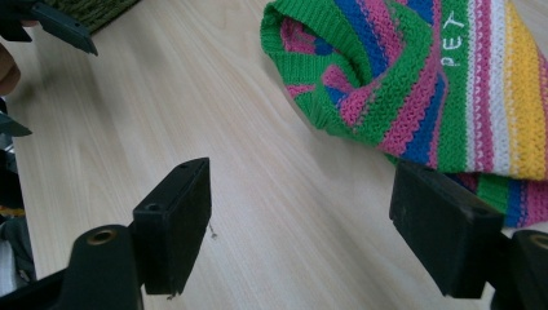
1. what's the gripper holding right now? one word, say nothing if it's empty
nothing
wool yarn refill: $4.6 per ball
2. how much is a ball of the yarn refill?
$4.6 per ball
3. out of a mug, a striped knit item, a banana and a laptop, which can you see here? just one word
knit
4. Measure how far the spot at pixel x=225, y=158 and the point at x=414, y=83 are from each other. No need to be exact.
5 inches.
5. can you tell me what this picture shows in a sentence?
a colorful striped knit item lies on a pale wood-look surface, with dark gripper fingers at the bottom and part of another dark device and something green at the top left.
